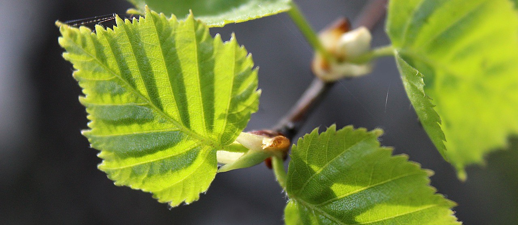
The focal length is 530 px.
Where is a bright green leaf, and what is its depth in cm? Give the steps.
Pixel: (162, 100)
Edge pixels: (99, 26), (216, 169)
Size in pixels = √((216 - 99)² + (169 - 26)²) = 185 px
Real size ≈ 2.6 cm
Depth = focal length · real size / size in pixels = 530 · 2.6 / 185 = 7.4 cm
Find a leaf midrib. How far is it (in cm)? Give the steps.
Pixel: (147, 100)
Edge pixels: (67, 39), (220, 148)
Size in pixels = √((220 - 67)² + (148 - 39)²) = 188 px
Real size ≈ 2.7 cm
Depth = focal length · real size / size in pixels = 530 · 2.7 / 188 = 7.6 cm
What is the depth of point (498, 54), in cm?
9.6
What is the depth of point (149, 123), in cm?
7.5
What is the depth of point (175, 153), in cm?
7.6
